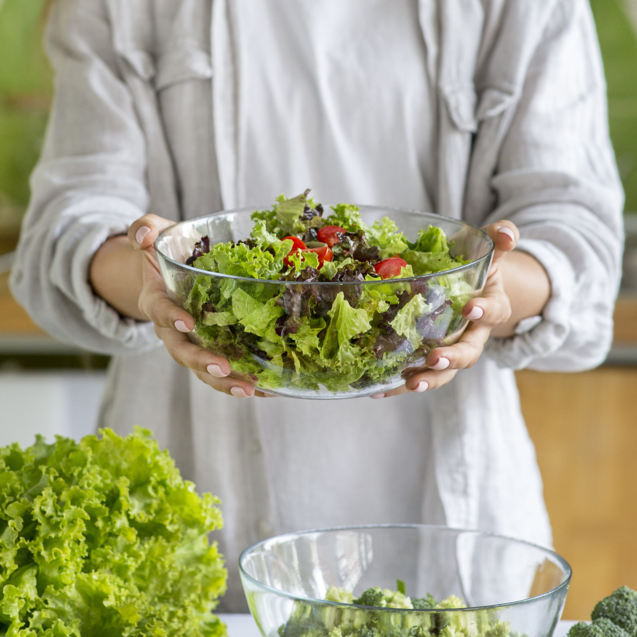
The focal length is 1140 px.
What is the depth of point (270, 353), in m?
0.85
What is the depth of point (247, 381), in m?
0.90
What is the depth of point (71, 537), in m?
0.94
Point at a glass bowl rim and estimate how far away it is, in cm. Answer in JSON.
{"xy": [332, 283], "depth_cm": 80.9}
